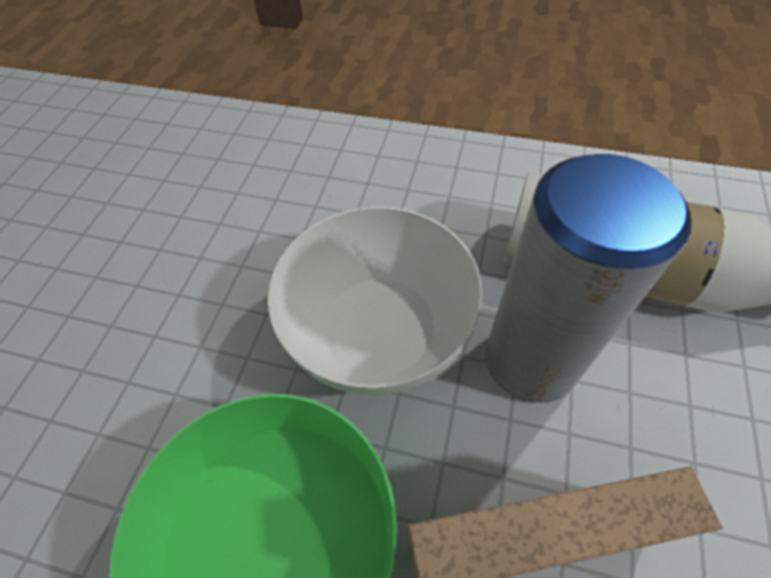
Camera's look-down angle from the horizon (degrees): 57
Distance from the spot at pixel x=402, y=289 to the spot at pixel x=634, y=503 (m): 0.167
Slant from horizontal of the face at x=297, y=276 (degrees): 67
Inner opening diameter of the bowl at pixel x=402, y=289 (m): 0.109
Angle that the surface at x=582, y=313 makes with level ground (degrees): 90
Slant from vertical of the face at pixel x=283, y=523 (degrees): 90
